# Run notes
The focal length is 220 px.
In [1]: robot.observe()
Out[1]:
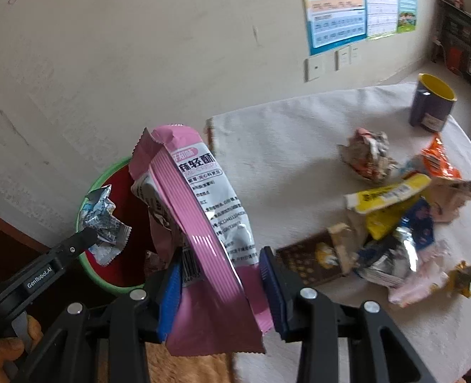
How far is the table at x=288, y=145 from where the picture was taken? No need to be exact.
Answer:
13 inches.
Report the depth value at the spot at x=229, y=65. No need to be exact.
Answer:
19 inches.
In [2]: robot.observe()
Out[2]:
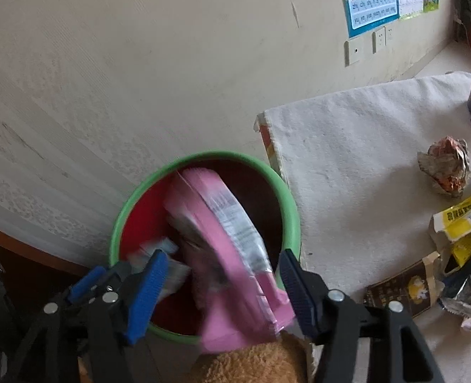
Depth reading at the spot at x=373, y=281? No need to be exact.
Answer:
7 inches.
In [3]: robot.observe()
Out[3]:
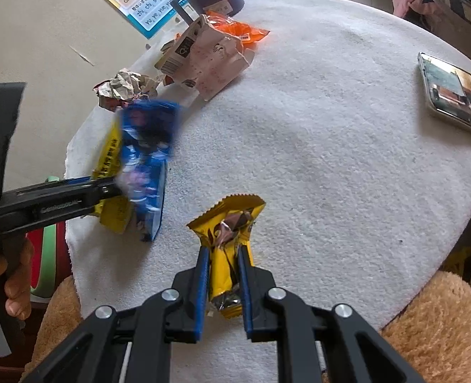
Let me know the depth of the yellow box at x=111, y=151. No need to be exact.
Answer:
6 inches.
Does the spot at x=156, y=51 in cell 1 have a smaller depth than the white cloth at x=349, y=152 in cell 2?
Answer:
No.
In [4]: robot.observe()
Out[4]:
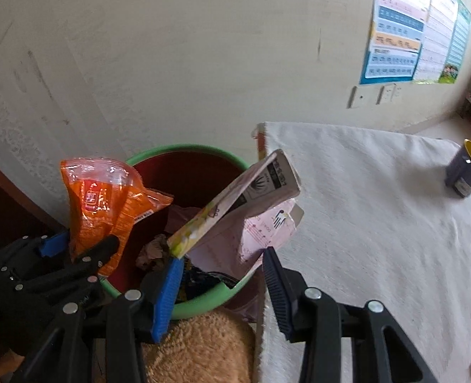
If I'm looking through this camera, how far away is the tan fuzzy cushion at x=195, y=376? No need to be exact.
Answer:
6 inches.
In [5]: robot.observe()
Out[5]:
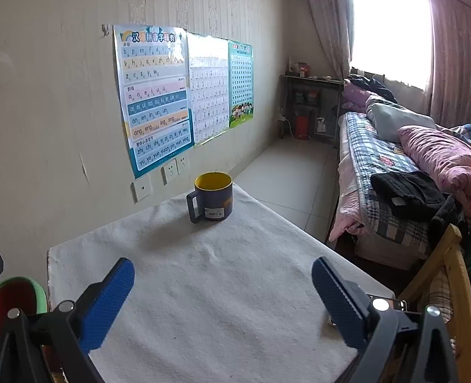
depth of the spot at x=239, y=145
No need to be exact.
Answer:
62 inches.
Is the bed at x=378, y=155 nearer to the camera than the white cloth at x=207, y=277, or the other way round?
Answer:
The white cloth.
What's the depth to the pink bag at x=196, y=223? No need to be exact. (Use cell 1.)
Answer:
4 inches.
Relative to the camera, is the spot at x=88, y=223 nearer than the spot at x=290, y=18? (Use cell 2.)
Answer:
No.
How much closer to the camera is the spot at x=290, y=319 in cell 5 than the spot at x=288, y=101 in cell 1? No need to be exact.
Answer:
3 inches.
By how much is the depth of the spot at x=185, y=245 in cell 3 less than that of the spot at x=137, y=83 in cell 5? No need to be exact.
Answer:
19 inches.
